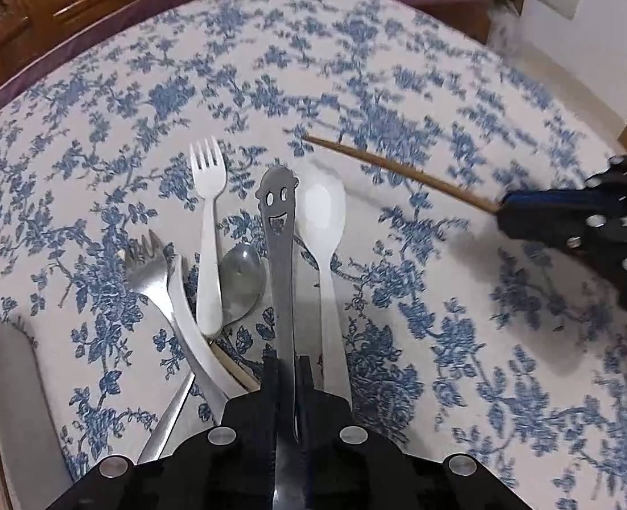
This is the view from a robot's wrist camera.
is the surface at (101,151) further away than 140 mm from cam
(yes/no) Yes
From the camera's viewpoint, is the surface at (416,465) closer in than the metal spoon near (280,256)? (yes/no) Yes
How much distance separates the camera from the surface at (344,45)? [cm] 33.9 cm
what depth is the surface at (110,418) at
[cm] 16.2 cm
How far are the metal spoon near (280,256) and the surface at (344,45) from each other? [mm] 308 mm
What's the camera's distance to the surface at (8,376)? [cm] 13.7 cm
